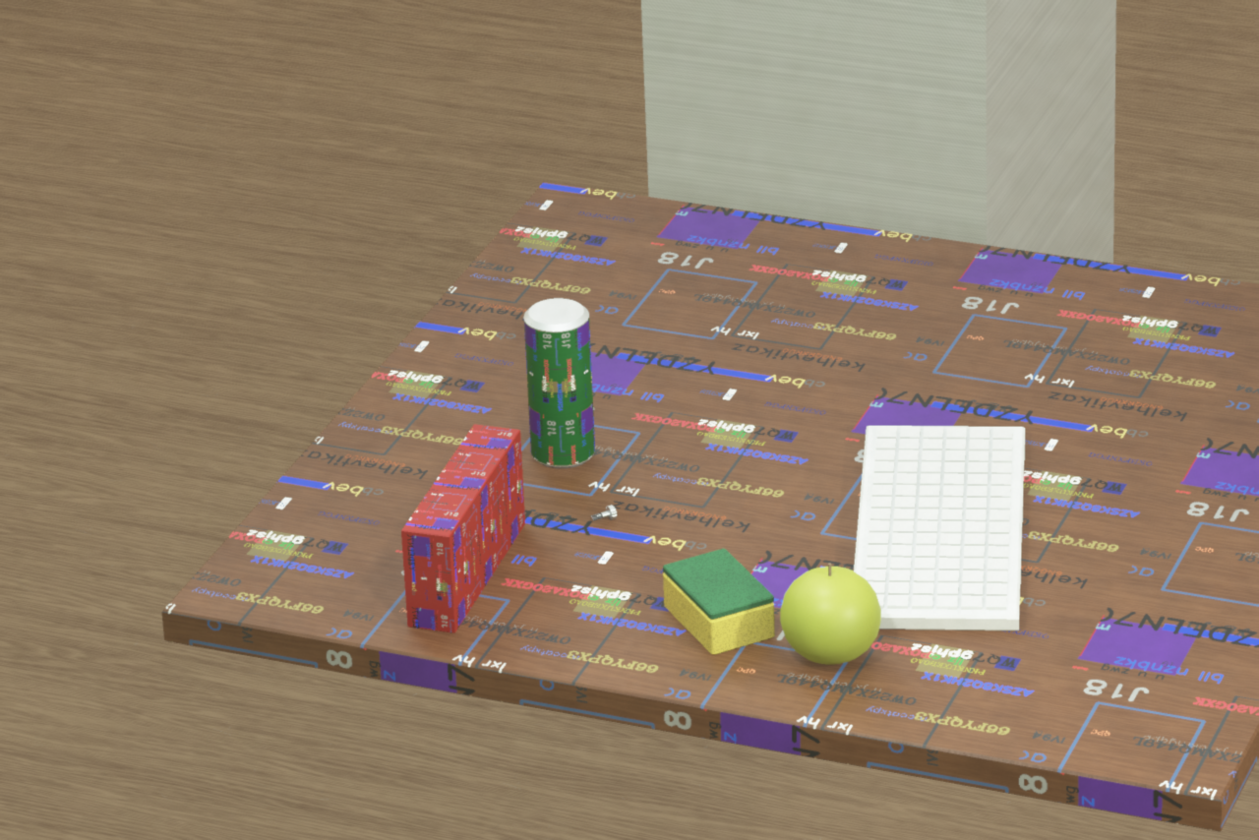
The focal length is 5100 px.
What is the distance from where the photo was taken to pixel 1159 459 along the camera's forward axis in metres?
4.159

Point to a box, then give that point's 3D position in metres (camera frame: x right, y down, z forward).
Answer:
(463,528), at (-0.128, 0.084, 3.951)

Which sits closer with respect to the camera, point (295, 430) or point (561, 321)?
point (561, 321)

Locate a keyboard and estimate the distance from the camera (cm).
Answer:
(942, 525), 404.5 cm

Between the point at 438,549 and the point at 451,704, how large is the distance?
5.617 ft

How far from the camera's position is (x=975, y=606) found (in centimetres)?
393.6

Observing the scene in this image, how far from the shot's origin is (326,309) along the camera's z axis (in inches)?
254.17

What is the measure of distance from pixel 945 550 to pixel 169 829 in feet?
5.353

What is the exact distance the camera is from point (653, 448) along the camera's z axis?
13.802ft

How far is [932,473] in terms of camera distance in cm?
412.2

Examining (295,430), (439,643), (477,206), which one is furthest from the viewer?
(477,206)

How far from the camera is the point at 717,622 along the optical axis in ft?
12.812

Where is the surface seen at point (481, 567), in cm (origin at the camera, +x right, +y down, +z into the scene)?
(-11.6, 11.5, 400.6)

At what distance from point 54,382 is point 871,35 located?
1.382 metres

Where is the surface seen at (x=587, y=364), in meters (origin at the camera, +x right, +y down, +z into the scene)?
(-0.034, -0.045, 4.147)

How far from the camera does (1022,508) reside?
408.3 centimetres

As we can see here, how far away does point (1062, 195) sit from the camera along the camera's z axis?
5.721 m

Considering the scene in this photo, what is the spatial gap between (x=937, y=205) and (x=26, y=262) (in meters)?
1.591

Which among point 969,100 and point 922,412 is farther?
point 969,100
